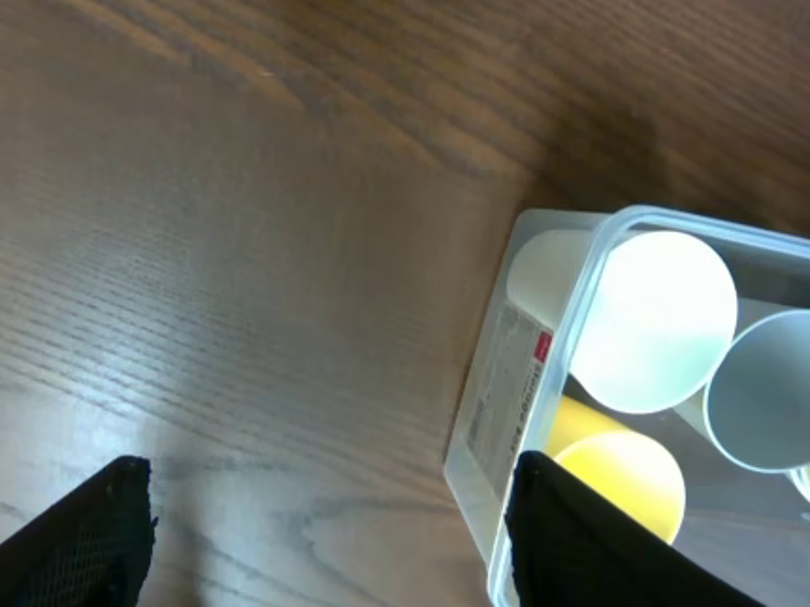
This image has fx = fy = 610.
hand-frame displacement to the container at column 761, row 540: Right by 292 mm, down by 263 mm and forward by 209 mm.
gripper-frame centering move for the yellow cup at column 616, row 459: Right by 134 mm and down by 123 mm.
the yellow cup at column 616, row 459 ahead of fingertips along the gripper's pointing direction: 135 mm.
